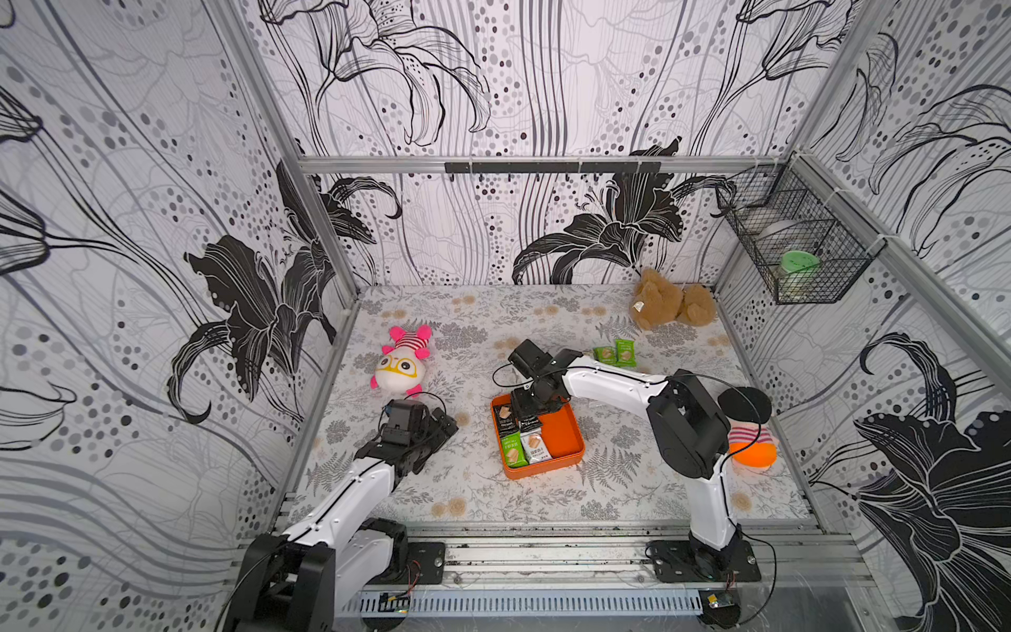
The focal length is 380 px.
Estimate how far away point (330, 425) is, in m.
0.95
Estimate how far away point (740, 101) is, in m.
0.85
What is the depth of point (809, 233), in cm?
79.7
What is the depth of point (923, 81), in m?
0.65
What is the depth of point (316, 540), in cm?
44.0
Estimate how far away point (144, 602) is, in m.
0.59
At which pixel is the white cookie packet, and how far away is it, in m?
(537, 451), 0.871 m
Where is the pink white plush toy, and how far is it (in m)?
(400, 367), 0.960 m
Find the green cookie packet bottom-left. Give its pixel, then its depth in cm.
(514, 451), 87.0 cm
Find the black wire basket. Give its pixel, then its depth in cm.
(808, 248), 83.1 cm
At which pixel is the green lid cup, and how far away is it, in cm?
(796, 271), 73.0 cm
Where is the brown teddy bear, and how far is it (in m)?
(658, 303), 1.069 m
